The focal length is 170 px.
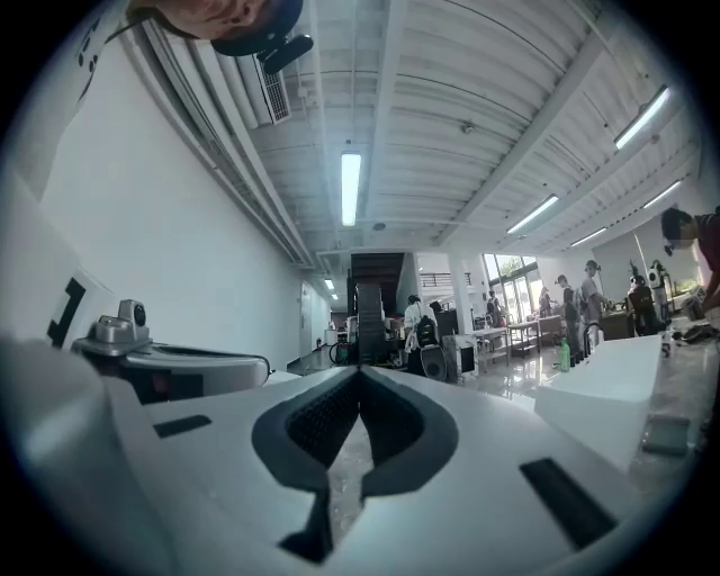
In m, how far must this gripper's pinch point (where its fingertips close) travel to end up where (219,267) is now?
1.86

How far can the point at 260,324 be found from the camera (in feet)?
6.87

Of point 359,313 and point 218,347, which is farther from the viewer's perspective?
point 359,313

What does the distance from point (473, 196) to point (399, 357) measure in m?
2.79

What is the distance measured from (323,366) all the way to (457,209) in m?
3.77

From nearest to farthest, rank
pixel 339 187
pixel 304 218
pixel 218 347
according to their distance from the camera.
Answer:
pixel 218 347 < pixel 339 187 < pixel 304 218

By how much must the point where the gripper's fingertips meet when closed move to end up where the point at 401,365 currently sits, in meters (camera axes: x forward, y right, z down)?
(2.504, 0.688, 1.262)

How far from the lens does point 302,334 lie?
383.2 centimetres

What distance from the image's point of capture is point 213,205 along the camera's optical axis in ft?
3.96

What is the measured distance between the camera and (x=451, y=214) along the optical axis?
255.3 centimetres

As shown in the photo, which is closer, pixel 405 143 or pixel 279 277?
pixel 405 143

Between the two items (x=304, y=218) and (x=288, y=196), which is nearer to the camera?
(x=288, y=196)

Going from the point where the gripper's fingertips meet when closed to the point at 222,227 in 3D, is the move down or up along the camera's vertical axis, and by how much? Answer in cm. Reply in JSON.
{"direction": "up", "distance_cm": 63.1}

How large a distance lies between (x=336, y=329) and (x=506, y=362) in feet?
13.68

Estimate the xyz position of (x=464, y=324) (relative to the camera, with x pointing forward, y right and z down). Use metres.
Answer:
(2.926, 2.006, 0.751)

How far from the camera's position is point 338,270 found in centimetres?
428.2

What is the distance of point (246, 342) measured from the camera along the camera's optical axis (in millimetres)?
1745

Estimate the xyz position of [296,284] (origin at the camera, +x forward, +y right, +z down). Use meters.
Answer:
(3.689, -1.430, -0.035)

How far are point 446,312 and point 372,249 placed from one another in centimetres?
198.2

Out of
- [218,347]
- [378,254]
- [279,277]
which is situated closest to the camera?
[218,347]

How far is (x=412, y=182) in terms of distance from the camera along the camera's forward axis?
1937 mm

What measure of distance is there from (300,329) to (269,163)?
3339 mm

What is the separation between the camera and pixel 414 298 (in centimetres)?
235.9

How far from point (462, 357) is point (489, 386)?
0.62 m

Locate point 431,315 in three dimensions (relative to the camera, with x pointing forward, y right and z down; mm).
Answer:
(2098, 934, 392)

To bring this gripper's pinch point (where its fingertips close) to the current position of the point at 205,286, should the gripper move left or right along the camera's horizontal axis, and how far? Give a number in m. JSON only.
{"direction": "left", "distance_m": 1.339}

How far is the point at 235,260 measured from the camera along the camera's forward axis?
1.62m
